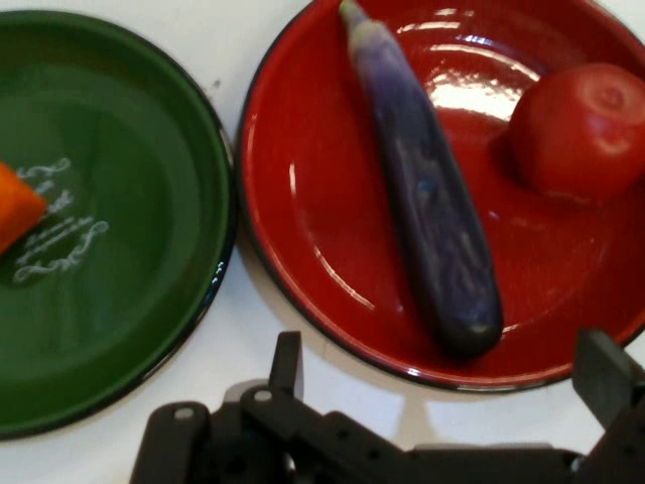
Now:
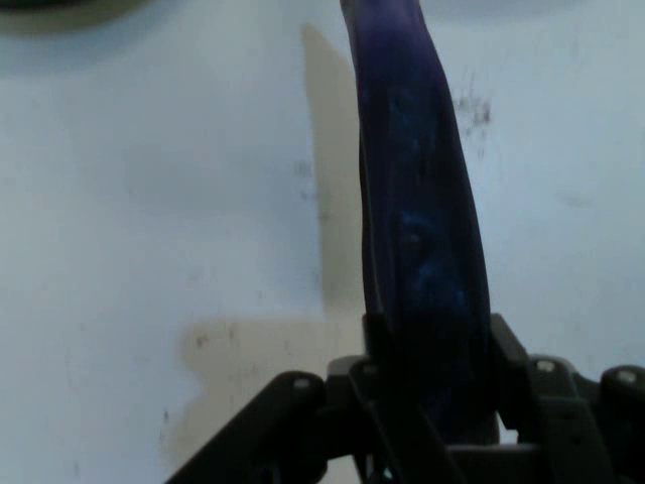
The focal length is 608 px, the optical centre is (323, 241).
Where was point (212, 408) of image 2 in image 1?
out of view
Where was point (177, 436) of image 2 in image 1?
out of view
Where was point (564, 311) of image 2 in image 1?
out of view
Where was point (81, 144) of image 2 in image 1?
out of view
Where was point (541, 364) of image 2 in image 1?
on the gripper
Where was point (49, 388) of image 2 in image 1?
out of view
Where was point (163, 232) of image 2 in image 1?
out of view
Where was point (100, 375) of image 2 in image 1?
out of view
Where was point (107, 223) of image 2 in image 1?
out of view
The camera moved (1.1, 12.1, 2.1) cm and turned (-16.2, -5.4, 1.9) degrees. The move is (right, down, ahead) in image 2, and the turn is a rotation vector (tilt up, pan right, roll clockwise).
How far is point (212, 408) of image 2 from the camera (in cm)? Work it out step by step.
Same point in image 1: out of view, so can't triangulate
Estimated depth ≈ 30.6 cm
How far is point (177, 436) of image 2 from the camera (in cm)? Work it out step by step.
Same point in image 1: out of view, so can't triangulate
Estimated depth ≈ 30.7 cm
